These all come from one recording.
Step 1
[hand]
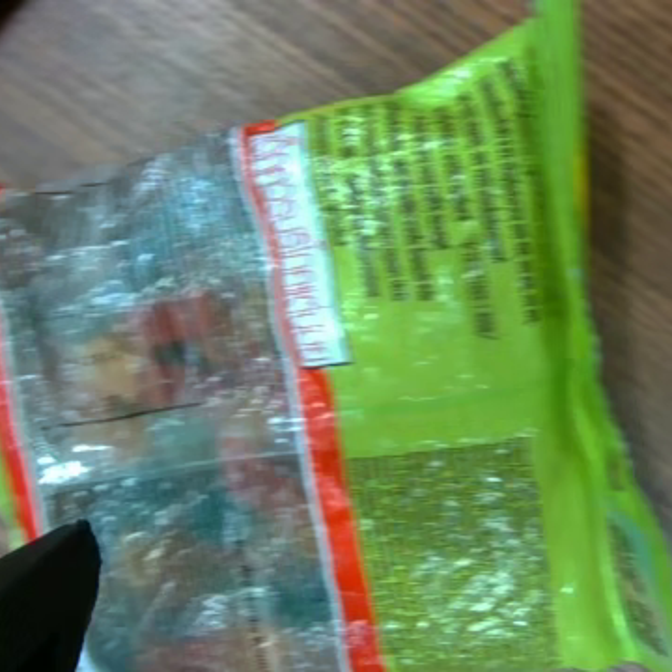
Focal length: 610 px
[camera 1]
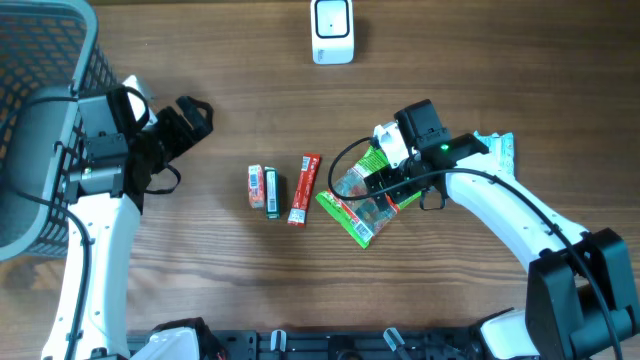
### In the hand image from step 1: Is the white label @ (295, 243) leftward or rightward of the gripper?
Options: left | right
left

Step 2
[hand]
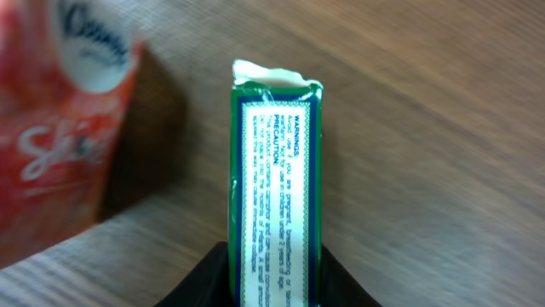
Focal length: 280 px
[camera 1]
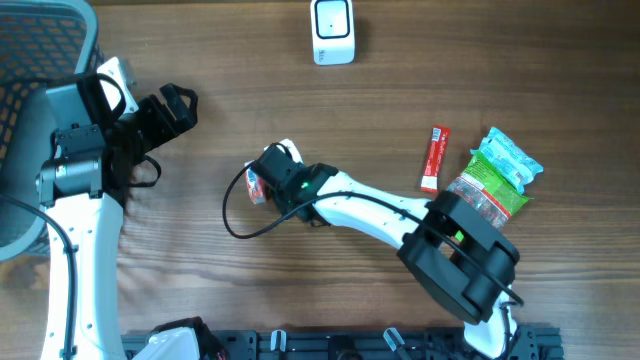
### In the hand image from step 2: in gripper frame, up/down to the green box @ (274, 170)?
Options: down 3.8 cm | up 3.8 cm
up 3.8 cm

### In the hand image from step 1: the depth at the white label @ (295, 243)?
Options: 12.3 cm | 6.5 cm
12.3 cm

